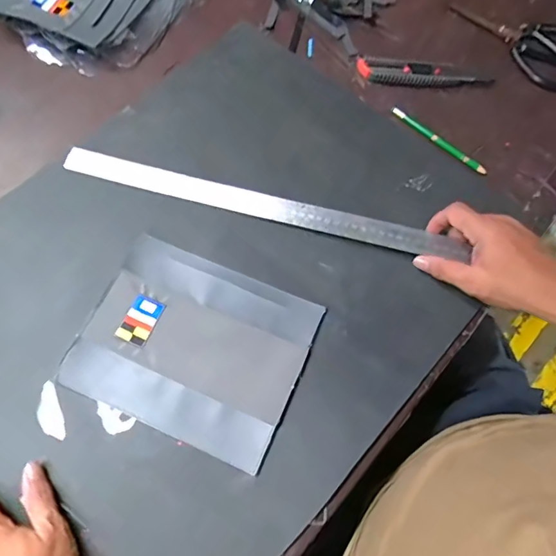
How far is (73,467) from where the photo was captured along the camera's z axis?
1.384ft

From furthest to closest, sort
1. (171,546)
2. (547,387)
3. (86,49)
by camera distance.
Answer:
(547,387) → (86,49) → (171,546)

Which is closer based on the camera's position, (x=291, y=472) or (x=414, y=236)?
(x=291, y=472)

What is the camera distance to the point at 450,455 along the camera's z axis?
1.258 feet

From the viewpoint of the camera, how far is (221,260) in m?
0.502

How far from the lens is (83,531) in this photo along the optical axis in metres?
0.404

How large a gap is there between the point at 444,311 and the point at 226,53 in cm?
44.0

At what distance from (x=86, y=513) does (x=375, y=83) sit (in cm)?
58.1

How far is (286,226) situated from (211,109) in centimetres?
20.2

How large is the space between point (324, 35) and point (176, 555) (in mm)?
638

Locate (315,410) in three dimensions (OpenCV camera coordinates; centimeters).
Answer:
(3.6, 12.7, 44.3)

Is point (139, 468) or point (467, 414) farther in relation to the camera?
point (467, 414)

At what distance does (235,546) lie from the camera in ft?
1.301

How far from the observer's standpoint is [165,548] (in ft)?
1.289

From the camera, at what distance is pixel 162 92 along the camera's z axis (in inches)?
23.57

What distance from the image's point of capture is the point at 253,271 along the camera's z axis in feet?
1.627

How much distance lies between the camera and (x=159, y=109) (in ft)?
1.936

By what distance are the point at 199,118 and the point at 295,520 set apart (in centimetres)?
46.8

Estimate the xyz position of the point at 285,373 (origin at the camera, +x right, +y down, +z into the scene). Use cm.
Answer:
(0.7, 9.3, 44.9)

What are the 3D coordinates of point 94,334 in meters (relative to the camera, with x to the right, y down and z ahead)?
(-0.186, 0.058, 0.468)

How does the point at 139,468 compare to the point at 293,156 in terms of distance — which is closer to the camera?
the point at 139,468

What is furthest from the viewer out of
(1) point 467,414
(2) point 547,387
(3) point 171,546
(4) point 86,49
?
(2) point 547,387

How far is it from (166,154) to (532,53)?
504 mm
